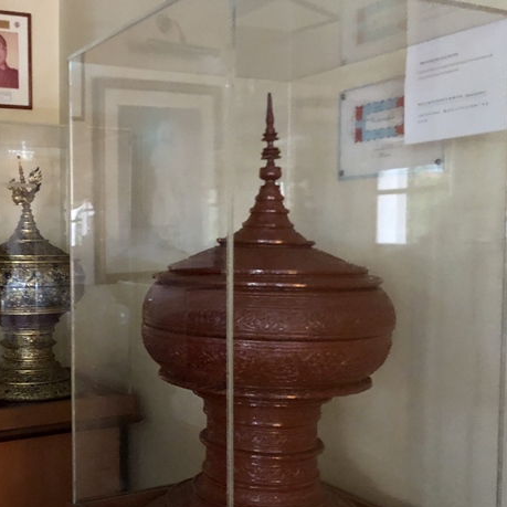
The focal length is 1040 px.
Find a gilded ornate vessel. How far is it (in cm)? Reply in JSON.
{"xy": [24, 304], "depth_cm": 298.1}
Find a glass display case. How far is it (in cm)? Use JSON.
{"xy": [2, 263], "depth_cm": 295.8}
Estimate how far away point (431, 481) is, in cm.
218.2
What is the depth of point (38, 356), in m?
3.043
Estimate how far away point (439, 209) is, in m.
2.159
